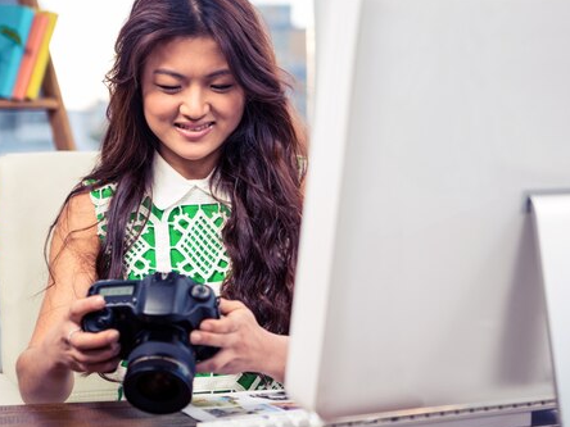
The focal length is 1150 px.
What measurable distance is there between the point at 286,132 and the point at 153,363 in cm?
82

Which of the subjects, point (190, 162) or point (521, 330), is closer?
point (521, 330)

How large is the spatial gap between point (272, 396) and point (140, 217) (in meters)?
0.50

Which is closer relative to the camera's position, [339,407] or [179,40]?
[339,407]

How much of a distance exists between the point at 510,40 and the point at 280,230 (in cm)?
91

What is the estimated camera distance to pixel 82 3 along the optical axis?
327cm

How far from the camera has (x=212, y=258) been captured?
1.73m

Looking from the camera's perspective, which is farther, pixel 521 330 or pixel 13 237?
pixel 13 237

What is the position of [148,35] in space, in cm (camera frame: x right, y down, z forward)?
(-19, -25, 163)

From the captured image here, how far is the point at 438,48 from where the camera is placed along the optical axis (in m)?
0.88

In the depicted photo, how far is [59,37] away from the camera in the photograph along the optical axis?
10.7 feet

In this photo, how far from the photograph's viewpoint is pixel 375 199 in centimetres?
89

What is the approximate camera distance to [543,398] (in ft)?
3.39

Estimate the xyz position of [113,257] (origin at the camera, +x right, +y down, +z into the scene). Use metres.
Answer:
(-0.25, 0.06, 1.68)

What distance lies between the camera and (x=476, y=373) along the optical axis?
969mm

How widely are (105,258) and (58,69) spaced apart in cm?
170

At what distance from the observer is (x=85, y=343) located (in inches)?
45.8

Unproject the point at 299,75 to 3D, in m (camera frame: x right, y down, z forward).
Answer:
(0.04, -0.42, 3.47)

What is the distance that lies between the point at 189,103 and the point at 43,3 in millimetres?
1809

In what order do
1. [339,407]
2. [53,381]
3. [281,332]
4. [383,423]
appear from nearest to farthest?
[339,407], [383,423], [53,381], [281,332]

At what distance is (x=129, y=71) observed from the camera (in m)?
1.68

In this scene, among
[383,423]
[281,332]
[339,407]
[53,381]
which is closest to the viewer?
[339,407]

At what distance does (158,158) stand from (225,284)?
0.22 meters
